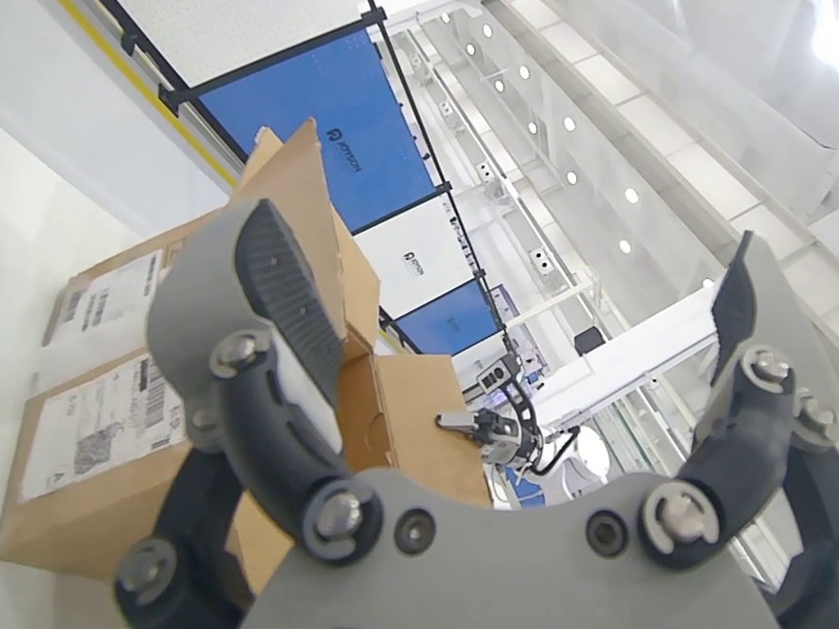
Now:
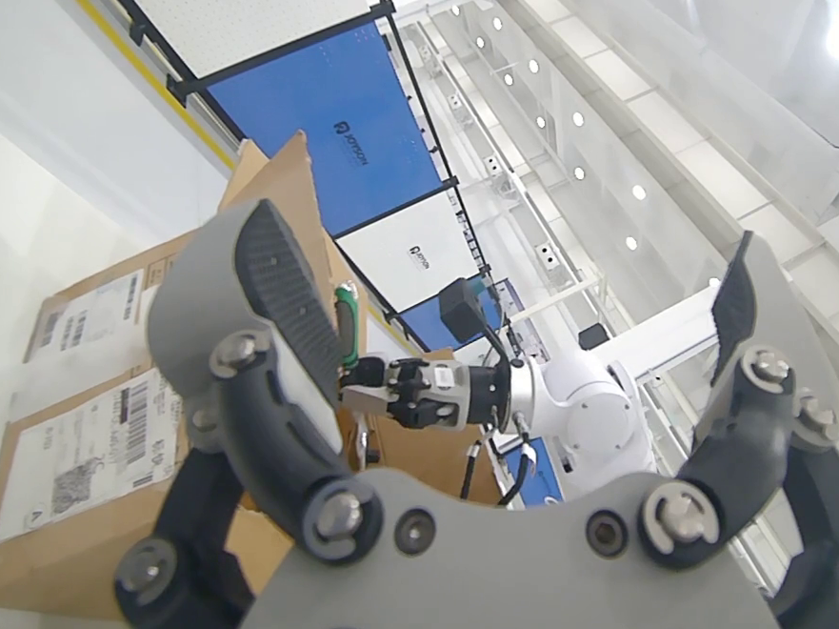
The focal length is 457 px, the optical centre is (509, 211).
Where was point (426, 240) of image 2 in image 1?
[420, 246]
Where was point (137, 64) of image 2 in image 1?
[129, 74]
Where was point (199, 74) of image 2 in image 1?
[191, 84]
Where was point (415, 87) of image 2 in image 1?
[407, 94]
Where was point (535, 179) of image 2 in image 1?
[528, 185]
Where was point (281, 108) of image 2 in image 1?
[273, 116]
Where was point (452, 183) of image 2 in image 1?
[446, 188]
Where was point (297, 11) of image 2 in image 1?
[289, 20]
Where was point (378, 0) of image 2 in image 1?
[369, 8]
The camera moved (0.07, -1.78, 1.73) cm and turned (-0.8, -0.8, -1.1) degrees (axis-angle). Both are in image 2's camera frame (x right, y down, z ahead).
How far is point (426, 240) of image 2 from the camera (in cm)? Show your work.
Match in image 1: (420, 246)
Lens distortion: small
With the camera's turn undone = (420, 246) rotated by (0.8, 0.8, 1.1) degrees = (426, 238)
Shift in y = 238 - 240 = -2 px, too small to triangulate
Depth by eye ≈ 406.0 cm
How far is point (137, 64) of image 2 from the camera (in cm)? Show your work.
Match in image 1: (129, 74)
Lens distortion: too large to triangulate
Depth by eye ≈ 199.7 cm
